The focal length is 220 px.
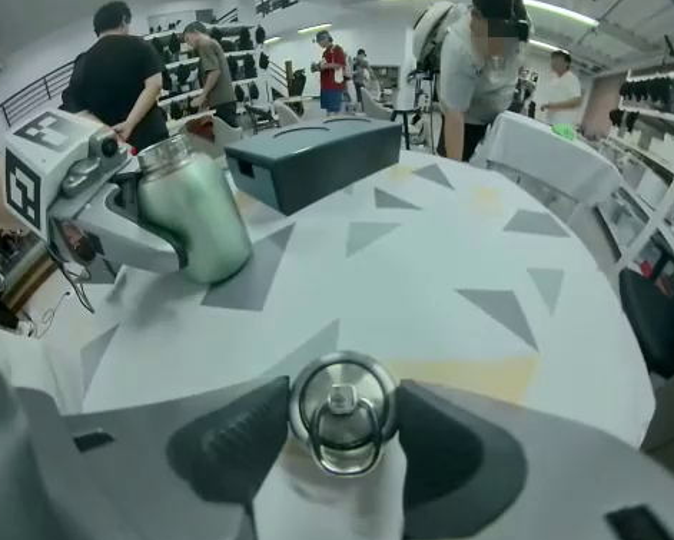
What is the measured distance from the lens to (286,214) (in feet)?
0.823

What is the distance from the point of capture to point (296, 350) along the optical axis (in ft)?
0.458

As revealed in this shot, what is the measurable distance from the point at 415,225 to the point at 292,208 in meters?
0.145

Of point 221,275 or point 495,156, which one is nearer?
point 221,275

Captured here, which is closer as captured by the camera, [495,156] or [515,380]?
[515,380]

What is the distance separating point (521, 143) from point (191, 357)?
4.225 ft

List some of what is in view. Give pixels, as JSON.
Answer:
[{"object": "lid", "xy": [341, 417]}]

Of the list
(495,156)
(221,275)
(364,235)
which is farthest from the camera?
(495,156)

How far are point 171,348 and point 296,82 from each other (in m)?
4.359

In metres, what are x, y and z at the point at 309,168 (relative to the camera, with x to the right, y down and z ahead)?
(-0.033, -0.120, 0.239)

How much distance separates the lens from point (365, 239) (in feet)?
0.698

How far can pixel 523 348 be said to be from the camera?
12.3cm

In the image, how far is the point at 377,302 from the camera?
0.528 ft

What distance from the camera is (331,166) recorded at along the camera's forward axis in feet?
0.853

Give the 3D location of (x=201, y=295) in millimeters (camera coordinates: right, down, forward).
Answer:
(-123, 23, 176)

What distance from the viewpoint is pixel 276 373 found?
0.129 m

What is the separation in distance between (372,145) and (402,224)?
15.0cm

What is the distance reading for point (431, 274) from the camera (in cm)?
17.7
